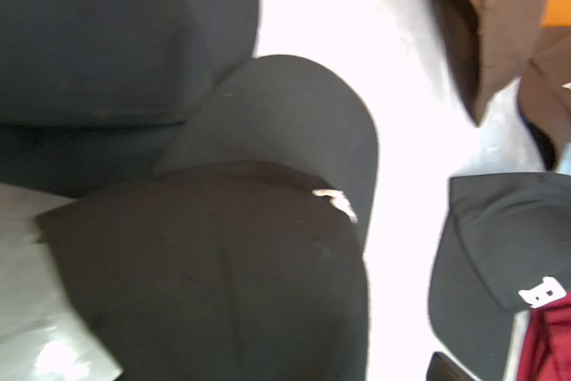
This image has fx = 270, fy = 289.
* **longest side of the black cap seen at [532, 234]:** 0.205 m
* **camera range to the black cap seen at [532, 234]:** 0.279 m
